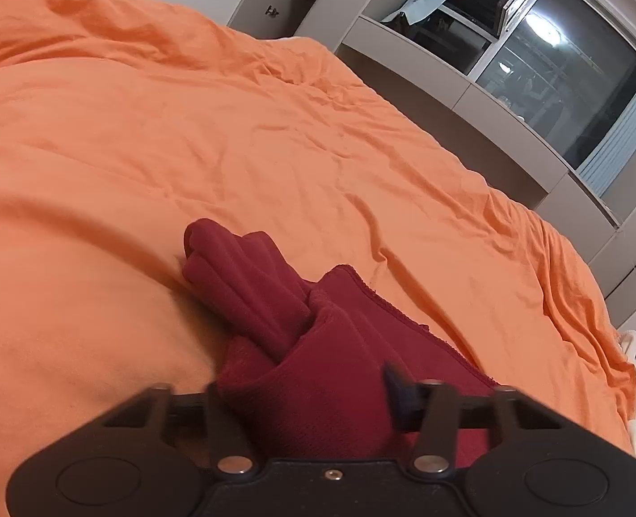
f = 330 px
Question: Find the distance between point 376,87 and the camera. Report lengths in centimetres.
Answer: The camera is 176.3 cm from point 376,87.

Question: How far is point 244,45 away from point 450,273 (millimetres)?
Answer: ~748 mm

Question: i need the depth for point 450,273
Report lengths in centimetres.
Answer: That's 49.6 cm.

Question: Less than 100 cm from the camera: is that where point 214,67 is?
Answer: yes

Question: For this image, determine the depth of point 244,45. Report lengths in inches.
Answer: 29.0 in or so.

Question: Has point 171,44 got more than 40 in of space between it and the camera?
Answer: no

